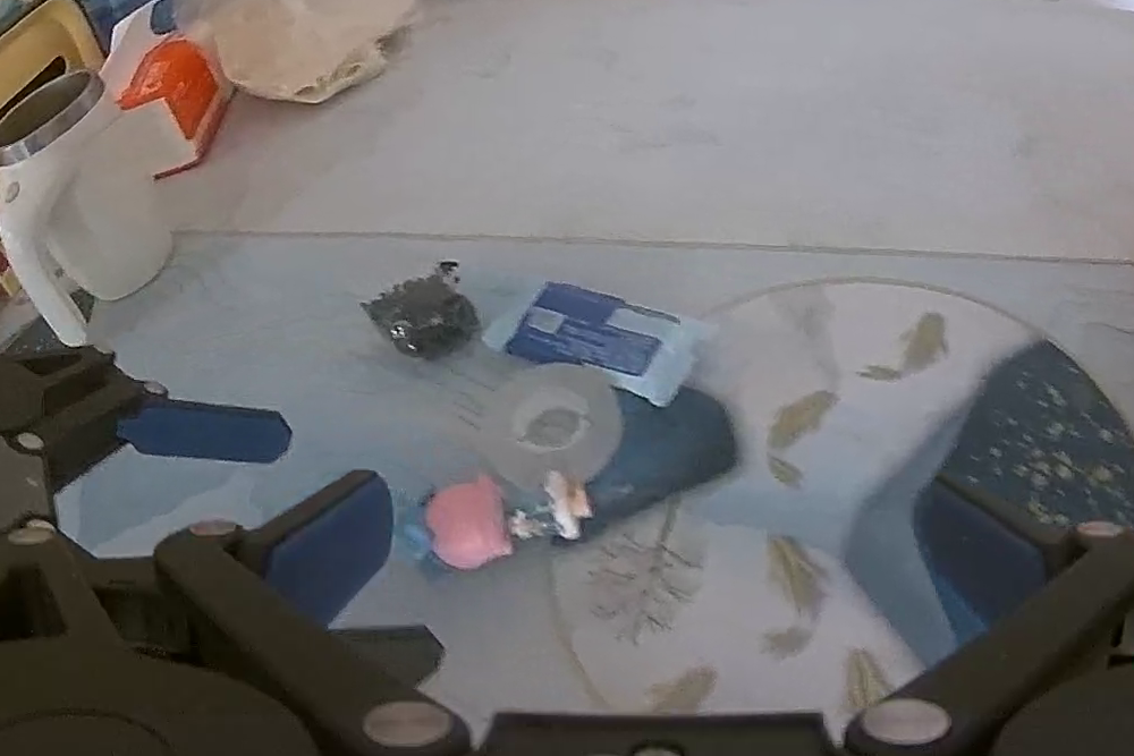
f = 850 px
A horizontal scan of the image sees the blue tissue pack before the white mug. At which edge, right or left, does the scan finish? left
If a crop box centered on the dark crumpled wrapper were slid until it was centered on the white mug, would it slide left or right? left
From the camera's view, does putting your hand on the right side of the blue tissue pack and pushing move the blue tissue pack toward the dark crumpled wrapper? yes
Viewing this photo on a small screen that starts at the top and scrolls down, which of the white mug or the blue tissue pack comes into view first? the white mug
